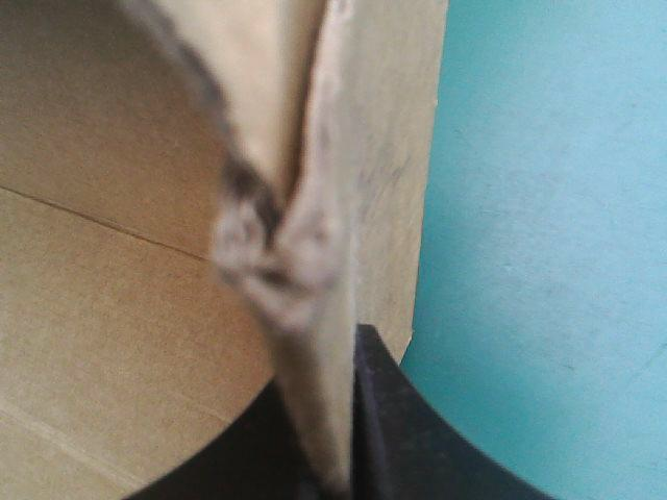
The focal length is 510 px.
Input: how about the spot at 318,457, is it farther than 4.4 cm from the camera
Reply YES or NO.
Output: YES.
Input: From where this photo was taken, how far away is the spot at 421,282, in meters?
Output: It's about 0.242 m away.
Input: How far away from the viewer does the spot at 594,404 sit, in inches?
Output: About 8.4 in.
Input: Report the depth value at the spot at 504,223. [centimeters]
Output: The depth is 23.7 cm.
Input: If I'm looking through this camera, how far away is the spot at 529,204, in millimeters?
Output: 236 mm or so.
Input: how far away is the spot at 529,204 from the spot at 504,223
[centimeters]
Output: The distance is about 1.4 cm.
